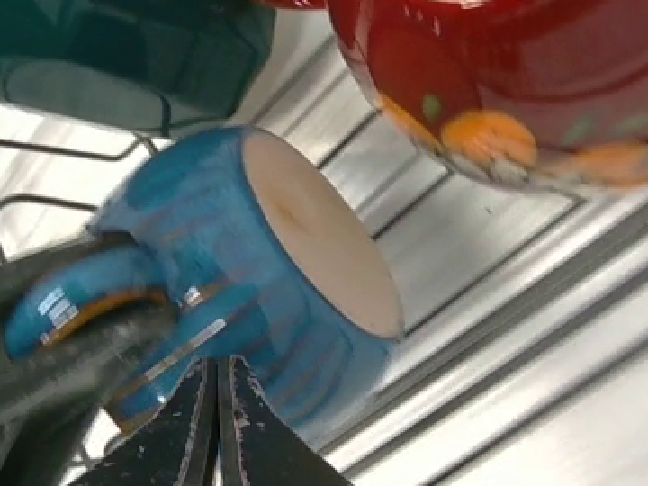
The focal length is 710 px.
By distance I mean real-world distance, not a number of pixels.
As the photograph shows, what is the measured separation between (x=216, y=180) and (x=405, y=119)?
0.045 meters

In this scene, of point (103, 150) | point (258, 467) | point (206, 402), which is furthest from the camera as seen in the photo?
point (103, 150)

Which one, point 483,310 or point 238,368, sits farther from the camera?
point 483,310

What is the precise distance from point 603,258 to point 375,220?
7.1 centimetres

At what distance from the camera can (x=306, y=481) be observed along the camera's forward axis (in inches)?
3.24

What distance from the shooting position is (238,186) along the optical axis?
0.160m

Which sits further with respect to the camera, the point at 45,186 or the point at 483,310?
the point at 45,186

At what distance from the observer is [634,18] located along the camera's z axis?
12.7 centimetres

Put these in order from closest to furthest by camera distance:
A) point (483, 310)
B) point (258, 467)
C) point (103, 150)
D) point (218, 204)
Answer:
point (258, 467)
point (218, 204)
point (483, 310)
point (103, 150)

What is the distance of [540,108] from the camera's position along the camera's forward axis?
0.144 metres

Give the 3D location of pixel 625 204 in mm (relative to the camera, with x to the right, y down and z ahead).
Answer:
(85, -11, 213)

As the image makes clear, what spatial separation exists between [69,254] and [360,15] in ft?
0.254

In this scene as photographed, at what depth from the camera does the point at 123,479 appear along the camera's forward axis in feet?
0.262

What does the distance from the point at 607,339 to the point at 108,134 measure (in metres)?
0.209

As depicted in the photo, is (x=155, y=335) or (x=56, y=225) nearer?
(x=155, y=335)

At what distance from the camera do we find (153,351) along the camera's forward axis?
14.6cm

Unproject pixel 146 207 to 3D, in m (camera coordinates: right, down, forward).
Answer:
(-0.040, -0.008, 0.156)

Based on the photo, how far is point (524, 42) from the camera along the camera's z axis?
132 mm

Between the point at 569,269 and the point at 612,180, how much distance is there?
0.176 feet

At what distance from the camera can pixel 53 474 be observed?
0.156 metres

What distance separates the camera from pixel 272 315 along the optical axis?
0.153m

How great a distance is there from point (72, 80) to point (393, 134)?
10.6cm

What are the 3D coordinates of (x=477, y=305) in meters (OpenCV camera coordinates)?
(0.048, 0.020, 0.232)
